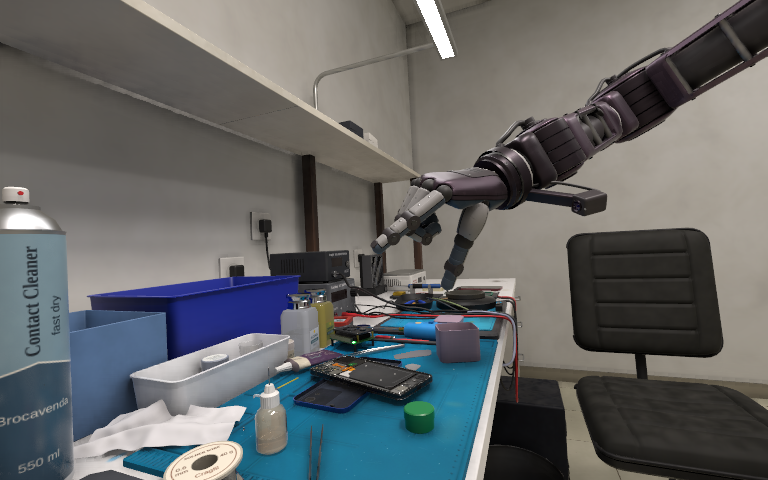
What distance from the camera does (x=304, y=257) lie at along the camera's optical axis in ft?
2.775

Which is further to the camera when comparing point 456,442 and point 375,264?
point 375,264

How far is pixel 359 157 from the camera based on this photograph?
1314 mm

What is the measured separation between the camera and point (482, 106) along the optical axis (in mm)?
2443

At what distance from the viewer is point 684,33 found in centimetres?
202.2

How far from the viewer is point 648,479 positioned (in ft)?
4.323

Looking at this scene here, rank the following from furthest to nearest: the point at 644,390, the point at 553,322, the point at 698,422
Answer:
the point at 553,322
the point at 644,390
the point at 698,422

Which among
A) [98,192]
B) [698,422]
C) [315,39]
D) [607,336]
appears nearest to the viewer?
[98,192]

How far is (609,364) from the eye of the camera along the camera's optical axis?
7.098ft

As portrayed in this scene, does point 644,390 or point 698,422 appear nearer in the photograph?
point 698,422

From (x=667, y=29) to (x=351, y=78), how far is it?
6.271 feet

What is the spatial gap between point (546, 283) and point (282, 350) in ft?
7.082

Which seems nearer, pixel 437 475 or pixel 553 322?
pixel 437 475

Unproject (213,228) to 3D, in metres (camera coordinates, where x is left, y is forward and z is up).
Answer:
(0.442, 0.904, 0.030)

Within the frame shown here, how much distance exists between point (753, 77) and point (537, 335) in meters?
1.871

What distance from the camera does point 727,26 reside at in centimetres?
41.2

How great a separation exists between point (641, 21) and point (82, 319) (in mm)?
2922

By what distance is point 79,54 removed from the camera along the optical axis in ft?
1.874

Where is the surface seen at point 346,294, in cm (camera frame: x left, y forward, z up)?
(9.5, 88.8, -13.9)

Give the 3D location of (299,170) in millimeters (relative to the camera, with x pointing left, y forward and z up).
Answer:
(308, 1271, 253)

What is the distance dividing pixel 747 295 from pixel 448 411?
8.157 ft

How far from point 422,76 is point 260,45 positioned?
1.748 meters

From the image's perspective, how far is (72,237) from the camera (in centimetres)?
62.0
